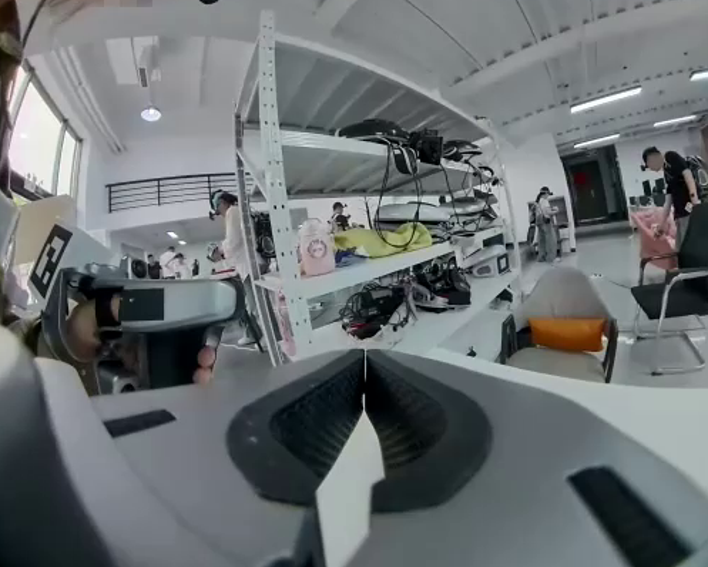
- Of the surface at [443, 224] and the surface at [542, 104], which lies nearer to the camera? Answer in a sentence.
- The nearer to the camera, of the surface at [443, 224] and the surface at [542, 104], is the surface at [443, 224].
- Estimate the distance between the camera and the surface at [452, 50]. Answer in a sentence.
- The surface at [452, 50] is at a depth of 124 centimeters.
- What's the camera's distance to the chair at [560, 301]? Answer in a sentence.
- The estimated depth of the chair at [560, 301] from the camera is 81 centimeters.
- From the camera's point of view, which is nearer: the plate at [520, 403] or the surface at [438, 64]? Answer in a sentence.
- I don't see a plate.
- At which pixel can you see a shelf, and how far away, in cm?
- [275, 173], 49 centimeters
